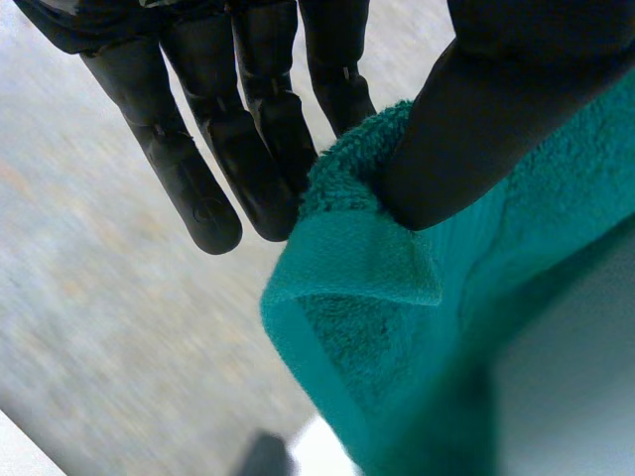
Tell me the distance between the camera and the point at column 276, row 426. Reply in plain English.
61.2 cm from the camera.

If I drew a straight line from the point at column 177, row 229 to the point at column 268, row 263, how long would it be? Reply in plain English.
Just about 15.3 cm.

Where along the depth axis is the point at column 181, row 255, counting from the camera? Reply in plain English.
The camera is 61.1 cm from the point at column 181, row 255.

